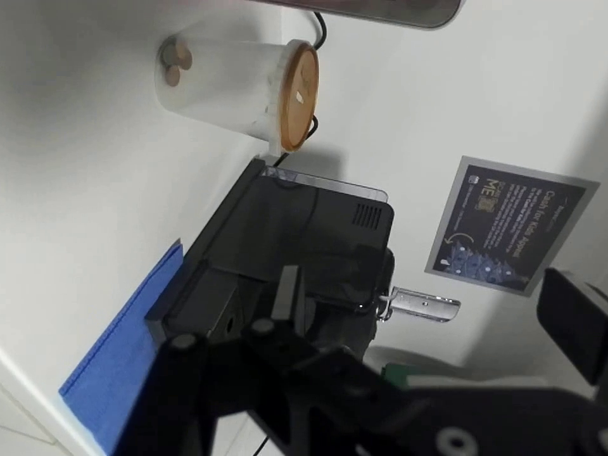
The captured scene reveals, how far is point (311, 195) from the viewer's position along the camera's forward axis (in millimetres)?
690

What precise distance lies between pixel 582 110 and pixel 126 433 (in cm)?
78.4

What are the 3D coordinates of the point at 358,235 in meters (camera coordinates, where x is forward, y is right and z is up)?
(0.627, 0.074, -0.010)

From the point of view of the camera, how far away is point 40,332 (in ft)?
1.266

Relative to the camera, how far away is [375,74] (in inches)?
29.99

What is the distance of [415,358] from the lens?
1.301 meters

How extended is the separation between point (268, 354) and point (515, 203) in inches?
32.96

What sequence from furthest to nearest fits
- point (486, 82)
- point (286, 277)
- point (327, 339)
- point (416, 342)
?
point (416, 342) → point (486, 82) → point (327, 339) → point (286, 277)

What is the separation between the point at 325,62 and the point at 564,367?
2.787 feet

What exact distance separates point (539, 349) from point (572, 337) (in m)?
1.107

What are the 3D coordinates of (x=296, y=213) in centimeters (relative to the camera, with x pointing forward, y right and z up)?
(66.2, -0.9, 2.0)

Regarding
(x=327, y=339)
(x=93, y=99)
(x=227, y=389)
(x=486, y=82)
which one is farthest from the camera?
(x=486, y=82)

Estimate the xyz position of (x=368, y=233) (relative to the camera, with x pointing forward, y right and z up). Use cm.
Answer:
(62.7, 8.9, -0.7)

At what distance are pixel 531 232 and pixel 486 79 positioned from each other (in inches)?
13.04

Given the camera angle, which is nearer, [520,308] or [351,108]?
[351,108]

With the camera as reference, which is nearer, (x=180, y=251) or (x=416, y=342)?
(x=180, y=251)

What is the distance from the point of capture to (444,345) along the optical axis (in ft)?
3.986

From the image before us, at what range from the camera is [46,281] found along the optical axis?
1.240ft

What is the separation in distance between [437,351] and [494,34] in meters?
0.861

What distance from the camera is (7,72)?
0.302 m

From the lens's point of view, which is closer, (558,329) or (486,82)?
(558,329)

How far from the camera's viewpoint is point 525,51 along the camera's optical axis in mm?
654

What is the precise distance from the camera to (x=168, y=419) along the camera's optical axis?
87 millimetres
